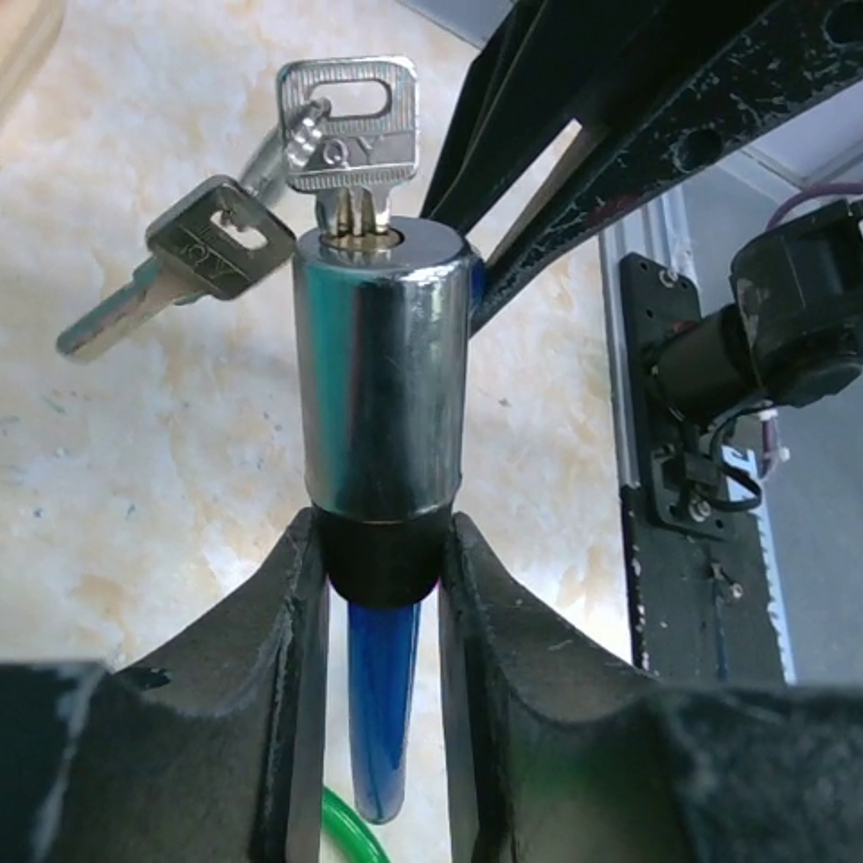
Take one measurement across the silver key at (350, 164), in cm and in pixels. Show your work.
Real span ≈ 2.0 cm
Edges: (346, 60), (353, 234)
Span in the image = √((353 − 346)² + (234 − 60)²) = 174 px
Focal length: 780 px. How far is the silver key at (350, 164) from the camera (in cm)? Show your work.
Distance from the camera = focal length × real span / span in the image = 780 × 2.0 / 174 = 9.0 cm
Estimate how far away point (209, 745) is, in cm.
4.5
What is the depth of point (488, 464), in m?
0.414
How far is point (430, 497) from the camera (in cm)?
11.7
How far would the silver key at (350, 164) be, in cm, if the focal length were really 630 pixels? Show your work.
Distance from the camera = focal length × real span / span in the image = 630 × 2.0 / 174 = 7.2 cm
